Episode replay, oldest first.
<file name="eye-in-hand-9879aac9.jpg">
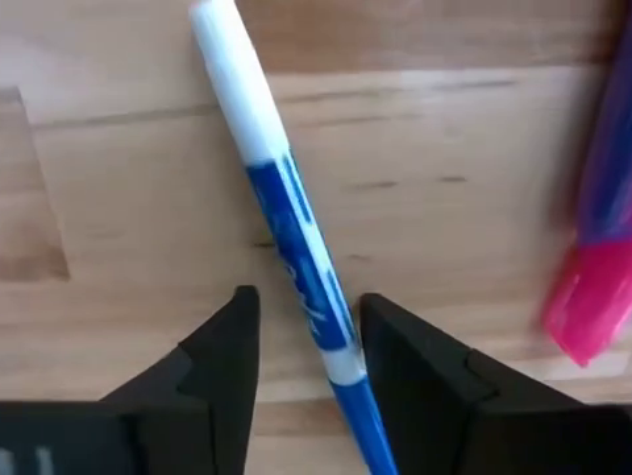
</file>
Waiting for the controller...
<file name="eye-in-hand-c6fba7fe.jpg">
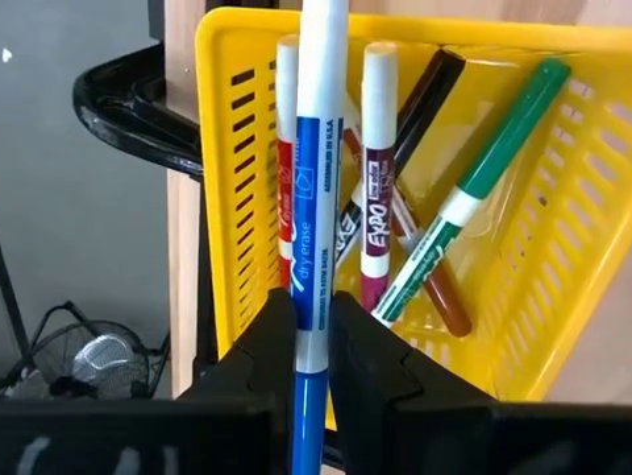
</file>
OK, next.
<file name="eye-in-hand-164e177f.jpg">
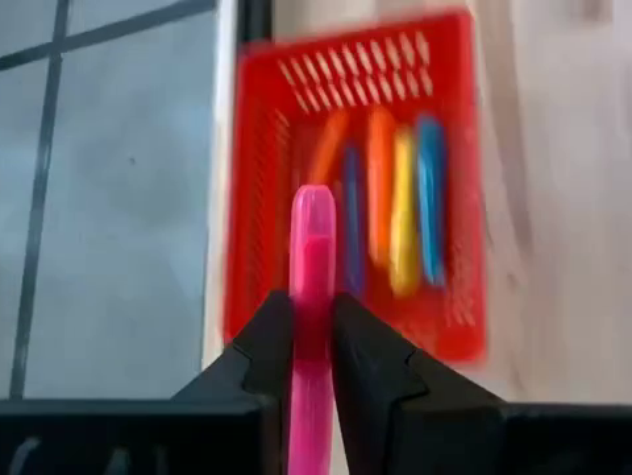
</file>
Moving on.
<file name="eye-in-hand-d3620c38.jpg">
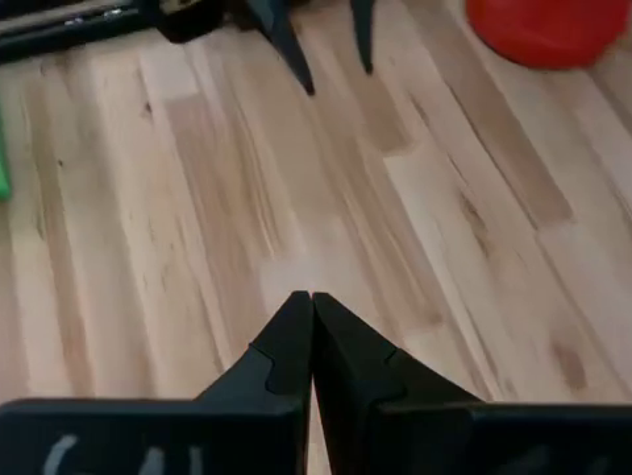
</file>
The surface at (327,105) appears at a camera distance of 15.2 inches.
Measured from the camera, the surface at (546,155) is 15.3 inches away.
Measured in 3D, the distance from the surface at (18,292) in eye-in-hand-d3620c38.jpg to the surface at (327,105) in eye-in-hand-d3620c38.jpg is 11.7 inches.
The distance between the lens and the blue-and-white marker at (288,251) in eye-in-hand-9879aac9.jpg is 3.2 inches.
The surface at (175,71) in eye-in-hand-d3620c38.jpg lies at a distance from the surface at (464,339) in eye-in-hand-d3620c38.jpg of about 13.2 inches.
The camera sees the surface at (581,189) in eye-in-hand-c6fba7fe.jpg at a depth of 5.0 inches.
